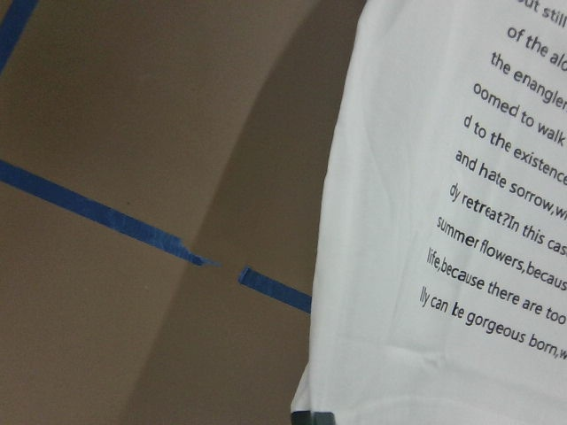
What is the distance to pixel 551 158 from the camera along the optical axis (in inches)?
10.47

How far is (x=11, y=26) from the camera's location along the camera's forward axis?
202 mm

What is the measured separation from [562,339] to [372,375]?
153 mm

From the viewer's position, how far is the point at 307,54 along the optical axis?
235mm

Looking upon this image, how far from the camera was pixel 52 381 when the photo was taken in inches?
8.55

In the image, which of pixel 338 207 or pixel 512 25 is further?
pixel 512 25

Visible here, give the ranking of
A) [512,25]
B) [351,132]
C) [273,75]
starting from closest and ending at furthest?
1. [351,132]
2. [273,75]
3. [512,25]

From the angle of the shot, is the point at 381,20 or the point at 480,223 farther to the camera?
the point at 480,223

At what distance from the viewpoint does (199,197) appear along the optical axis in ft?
0.744

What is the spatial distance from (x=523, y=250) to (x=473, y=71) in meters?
0.117

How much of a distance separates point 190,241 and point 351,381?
11.0cm

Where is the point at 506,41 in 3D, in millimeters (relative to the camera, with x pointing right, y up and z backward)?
(136, 106, -251)

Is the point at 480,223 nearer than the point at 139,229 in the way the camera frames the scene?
No

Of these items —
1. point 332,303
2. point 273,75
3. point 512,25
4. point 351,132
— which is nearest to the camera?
point 332,303

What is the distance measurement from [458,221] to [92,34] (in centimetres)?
22.8

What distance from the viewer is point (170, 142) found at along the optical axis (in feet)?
0.727

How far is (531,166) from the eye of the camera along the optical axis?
0.262 meters

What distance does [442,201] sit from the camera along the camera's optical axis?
24.4 cm

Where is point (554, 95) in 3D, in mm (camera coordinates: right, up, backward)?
(173, 77, -263)

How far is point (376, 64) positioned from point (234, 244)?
123 mm

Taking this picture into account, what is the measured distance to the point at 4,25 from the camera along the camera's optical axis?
0.661 feet

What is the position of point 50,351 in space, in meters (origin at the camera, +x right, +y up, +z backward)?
(-0.123, -0.072, -0.216)

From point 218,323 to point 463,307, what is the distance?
0.148 m
